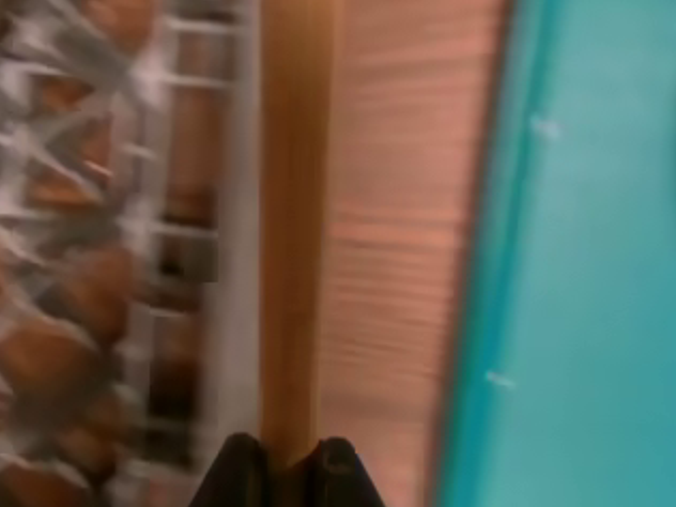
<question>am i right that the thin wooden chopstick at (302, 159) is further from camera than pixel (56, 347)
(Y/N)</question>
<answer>N</answer>
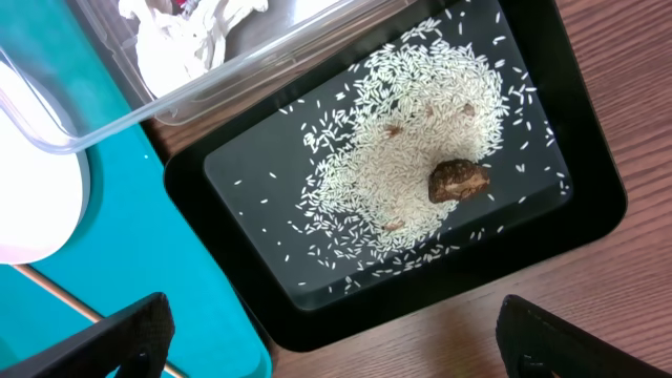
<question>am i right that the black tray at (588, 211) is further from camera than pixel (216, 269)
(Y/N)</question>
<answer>N</answer>
